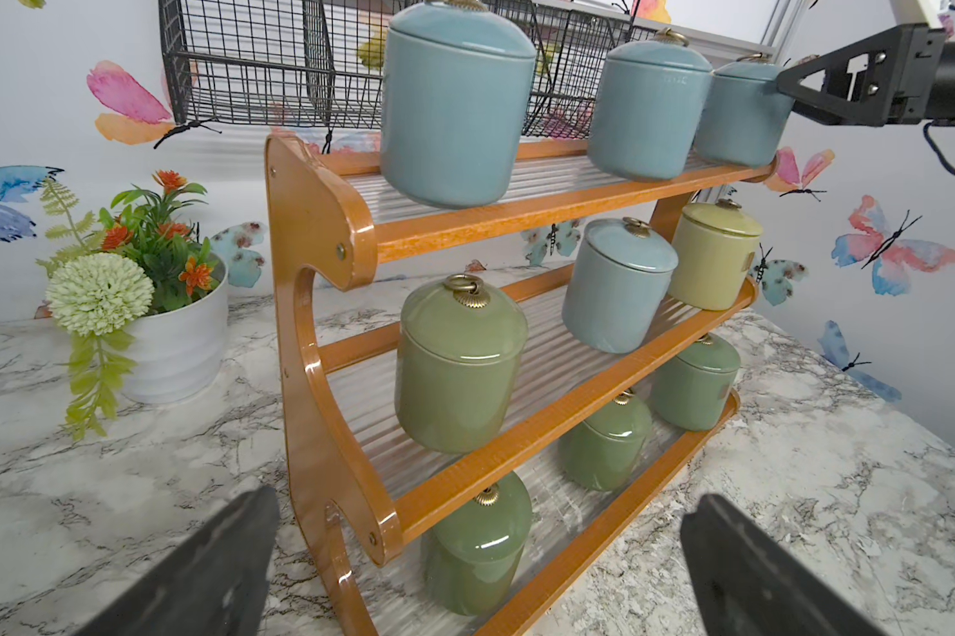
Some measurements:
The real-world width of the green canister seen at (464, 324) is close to 68 millimeters.
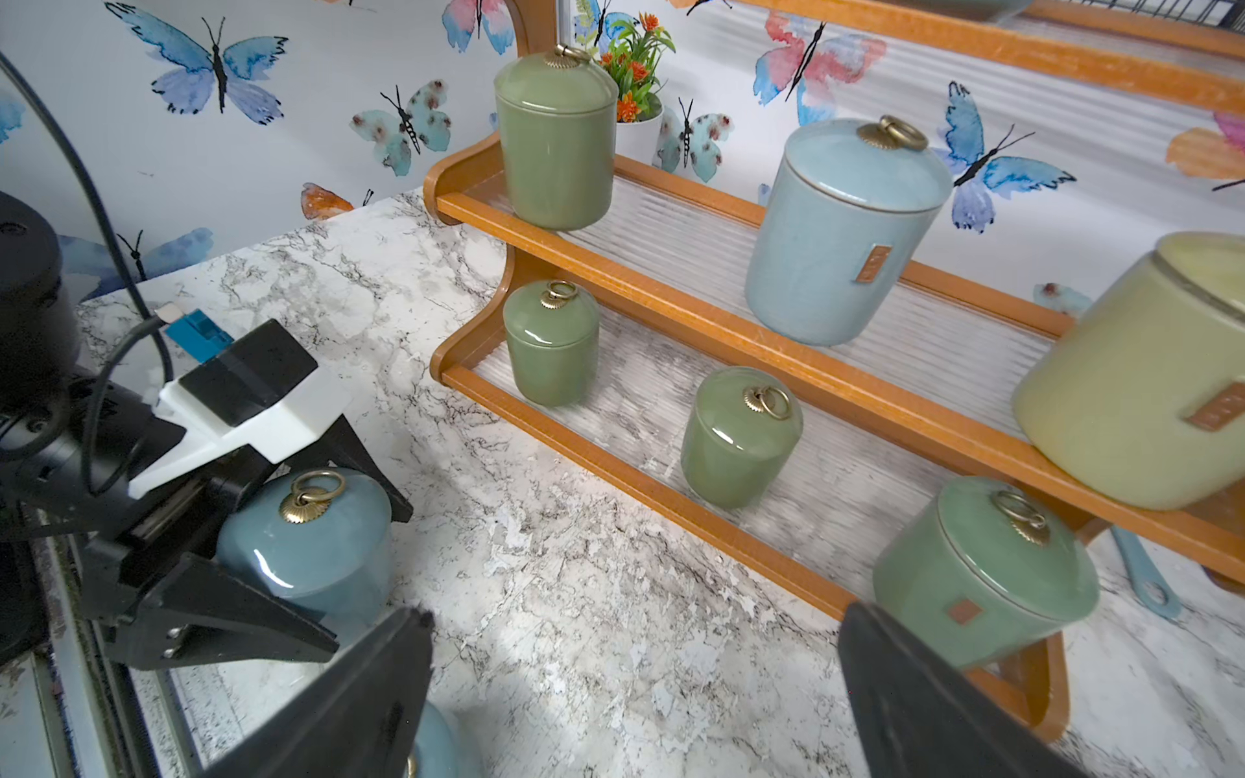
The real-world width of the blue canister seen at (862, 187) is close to 73 millimeters.
